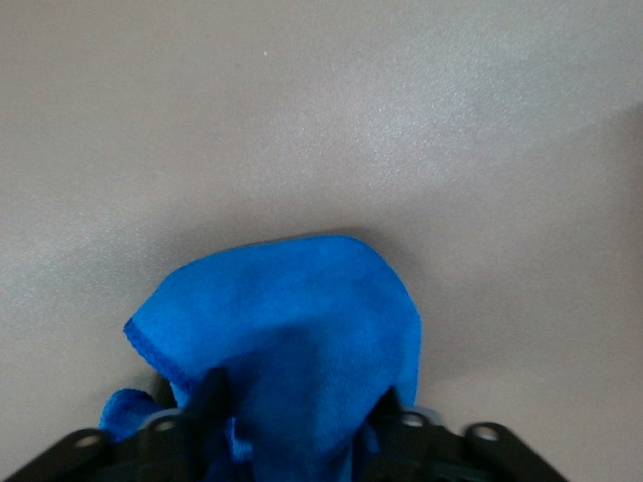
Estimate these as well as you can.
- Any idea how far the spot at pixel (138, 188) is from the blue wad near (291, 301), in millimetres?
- 75 millimetres.
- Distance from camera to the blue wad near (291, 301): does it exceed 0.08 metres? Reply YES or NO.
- YES.
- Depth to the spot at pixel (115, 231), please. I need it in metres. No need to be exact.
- 0.15 metres.
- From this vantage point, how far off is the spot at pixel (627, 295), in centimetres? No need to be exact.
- 15 centimetres.
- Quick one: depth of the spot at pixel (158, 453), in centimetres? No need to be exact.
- 9 centimetres.
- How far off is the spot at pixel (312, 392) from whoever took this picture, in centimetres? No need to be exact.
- 12 centimetres.
